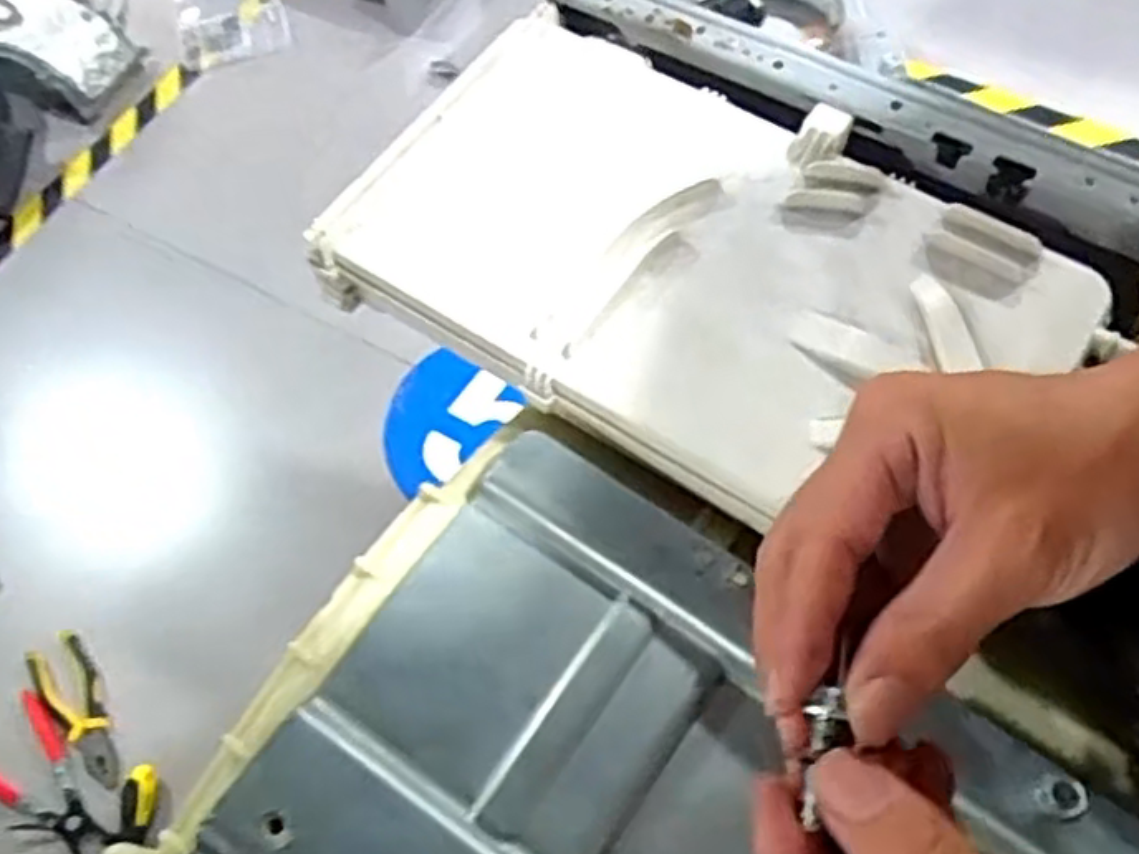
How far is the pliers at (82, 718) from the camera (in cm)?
102.2
